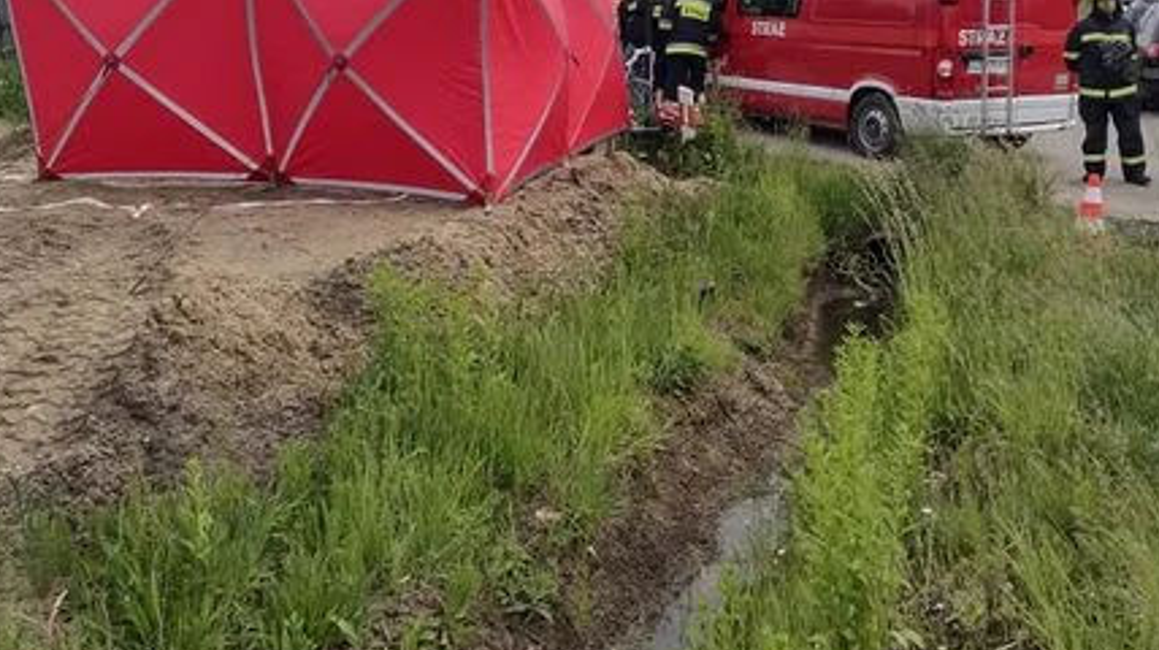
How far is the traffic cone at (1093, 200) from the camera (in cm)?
815.6
